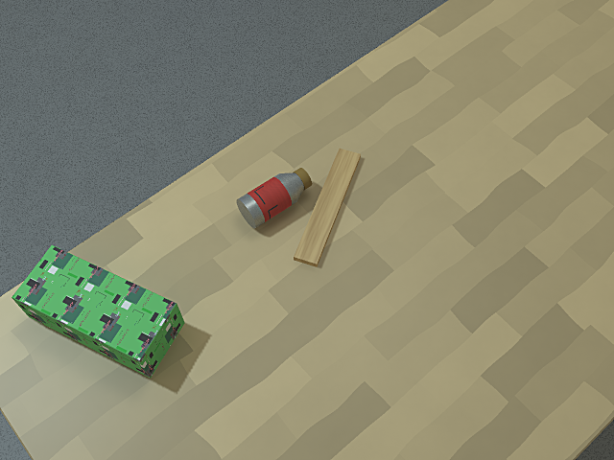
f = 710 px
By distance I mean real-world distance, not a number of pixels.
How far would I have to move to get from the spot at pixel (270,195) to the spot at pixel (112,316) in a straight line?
26.1 cm.
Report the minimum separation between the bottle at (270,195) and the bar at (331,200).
1.6 cm.
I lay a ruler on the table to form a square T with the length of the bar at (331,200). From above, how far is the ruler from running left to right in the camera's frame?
21°.
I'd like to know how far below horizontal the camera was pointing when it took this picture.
60°.
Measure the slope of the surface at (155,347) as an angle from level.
90°.
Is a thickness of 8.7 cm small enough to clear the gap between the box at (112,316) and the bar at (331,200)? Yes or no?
Yes.
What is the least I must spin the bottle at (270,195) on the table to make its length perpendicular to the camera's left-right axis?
54°.
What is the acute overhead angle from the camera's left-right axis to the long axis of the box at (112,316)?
26°.
